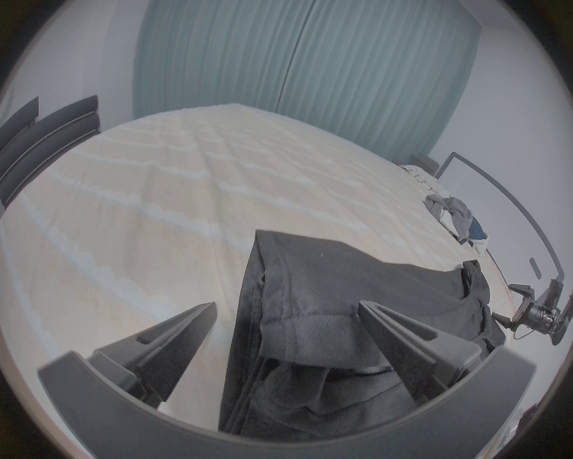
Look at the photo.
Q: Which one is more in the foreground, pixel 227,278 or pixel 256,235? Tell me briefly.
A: Pixel 227,278 is nearer the lens.
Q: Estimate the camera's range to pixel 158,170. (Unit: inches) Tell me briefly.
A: Pixel 158,170 sits about 6.5 inches away.
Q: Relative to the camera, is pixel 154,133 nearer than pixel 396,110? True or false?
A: true
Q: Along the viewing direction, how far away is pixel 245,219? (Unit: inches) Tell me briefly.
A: Pixel 245,219 sits about 6.1 inches away.
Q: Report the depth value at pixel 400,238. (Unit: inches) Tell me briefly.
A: Looks like 9.0 inches.
